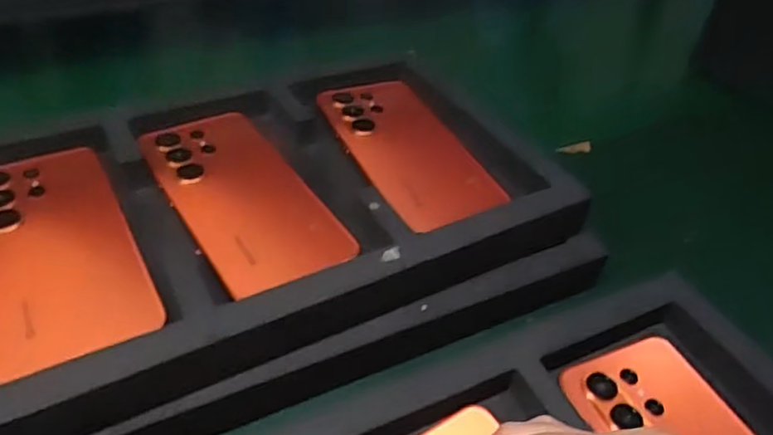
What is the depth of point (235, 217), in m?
0.371
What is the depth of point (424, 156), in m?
0.424
